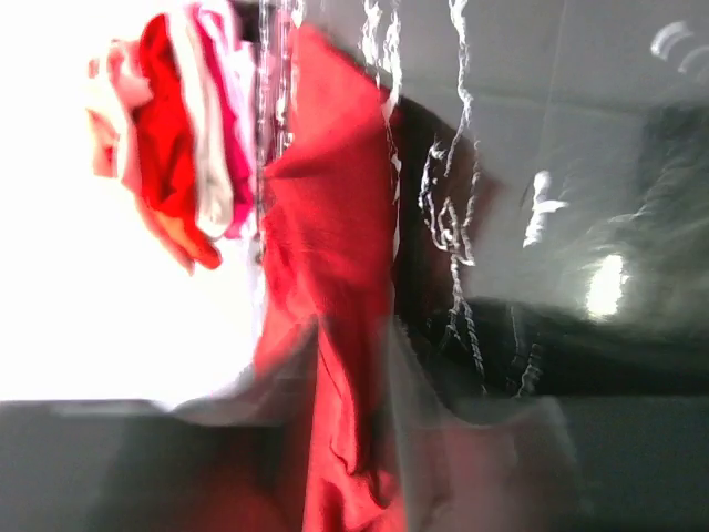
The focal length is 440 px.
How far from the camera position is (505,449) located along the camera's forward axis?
3.8cm

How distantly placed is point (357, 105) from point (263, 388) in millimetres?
116

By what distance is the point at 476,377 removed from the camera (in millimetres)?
116

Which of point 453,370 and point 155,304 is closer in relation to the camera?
point 453,370

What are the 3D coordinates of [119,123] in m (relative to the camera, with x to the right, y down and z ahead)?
(-0.199, -0.122, 0.357)

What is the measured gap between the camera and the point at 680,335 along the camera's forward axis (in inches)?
2.61

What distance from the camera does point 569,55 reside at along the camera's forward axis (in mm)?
82

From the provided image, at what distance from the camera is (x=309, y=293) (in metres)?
0.156

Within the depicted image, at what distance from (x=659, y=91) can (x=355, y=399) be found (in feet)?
0.401

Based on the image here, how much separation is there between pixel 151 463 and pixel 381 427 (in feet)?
0.428

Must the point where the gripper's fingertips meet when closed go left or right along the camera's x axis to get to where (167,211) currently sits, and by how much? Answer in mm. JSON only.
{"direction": "left", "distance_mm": 162}

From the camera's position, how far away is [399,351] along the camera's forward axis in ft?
0.357

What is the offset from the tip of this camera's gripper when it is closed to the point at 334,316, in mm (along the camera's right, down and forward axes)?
(-7, -3, 5)

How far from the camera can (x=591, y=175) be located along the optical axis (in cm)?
7.9

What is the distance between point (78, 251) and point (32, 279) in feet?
0.238

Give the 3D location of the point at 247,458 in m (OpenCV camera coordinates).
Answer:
(-0.012, 0.021, 0.048)

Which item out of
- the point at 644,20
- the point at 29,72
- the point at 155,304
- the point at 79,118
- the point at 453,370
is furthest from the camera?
the point at 155,304

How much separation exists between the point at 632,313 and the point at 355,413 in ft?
0.333

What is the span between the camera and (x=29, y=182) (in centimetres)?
57.9

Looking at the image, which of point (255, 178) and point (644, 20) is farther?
point (255, 178)

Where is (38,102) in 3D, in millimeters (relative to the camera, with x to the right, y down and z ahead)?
(-418, -219, 559)

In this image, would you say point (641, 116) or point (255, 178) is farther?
point (255, 178)

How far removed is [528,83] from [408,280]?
7.4cm

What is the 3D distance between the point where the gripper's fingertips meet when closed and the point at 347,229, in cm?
3.5

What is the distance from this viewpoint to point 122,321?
675 millimetres

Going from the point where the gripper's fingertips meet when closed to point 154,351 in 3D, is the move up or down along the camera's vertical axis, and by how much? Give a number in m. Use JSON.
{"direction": "down", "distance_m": 0.113}

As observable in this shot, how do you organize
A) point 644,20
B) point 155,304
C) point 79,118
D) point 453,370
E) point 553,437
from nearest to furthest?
point 553,437 < point 644,20 < point 453,370 < point 79,118 < point 155,304
